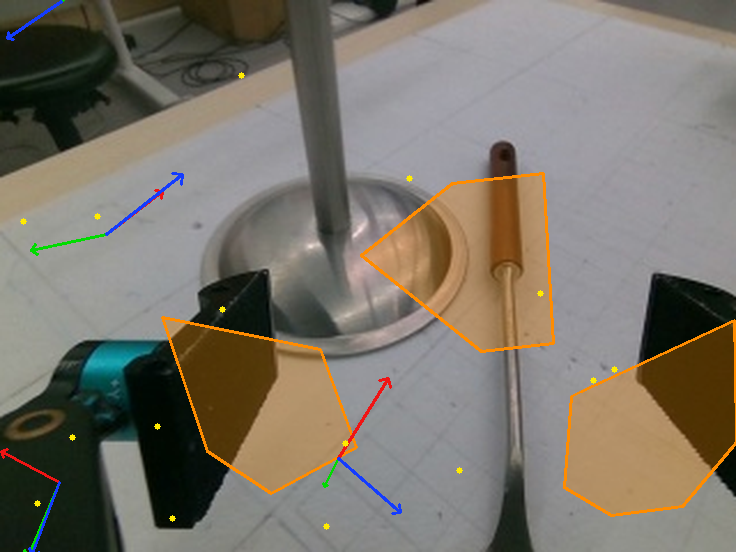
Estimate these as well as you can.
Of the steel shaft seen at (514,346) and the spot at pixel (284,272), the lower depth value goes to the steel shaft seen at (514,346).
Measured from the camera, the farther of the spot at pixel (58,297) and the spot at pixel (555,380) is the spot at pixel (58,297).
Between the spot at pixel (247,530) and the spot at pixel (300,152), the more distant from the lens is the spot at pixel (300,152).
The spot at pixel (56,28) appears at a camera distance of 1.102 metres.
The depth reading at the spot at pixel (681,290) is 0.085 metres.
